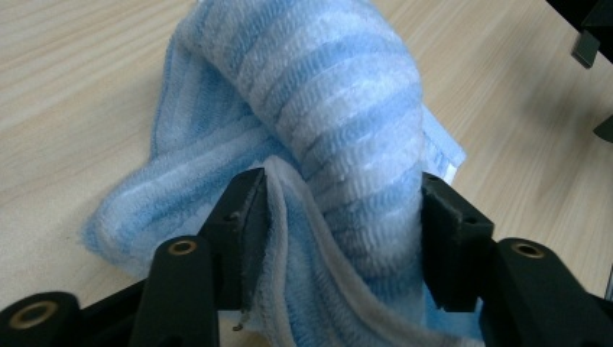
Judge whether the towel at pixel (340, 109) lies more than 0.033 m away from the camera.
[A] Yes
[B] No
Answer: A
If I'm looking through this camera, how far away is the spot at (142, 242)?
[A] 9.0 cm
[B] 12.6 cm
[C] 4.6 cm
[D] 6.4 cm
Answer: A
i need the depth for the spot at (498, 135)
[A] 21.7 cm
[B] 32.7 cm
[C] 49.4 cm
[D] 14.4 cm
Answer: A
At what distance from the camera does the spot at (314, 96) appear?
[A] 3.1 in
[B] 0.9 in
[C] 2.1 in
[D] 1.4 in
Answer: A
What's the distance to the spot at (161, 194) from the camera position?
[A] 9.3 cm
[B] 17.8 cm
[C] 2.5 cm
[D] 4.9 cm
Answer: A
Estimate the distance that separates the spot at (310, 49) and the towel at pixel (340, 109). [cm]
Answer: 1.7 cm
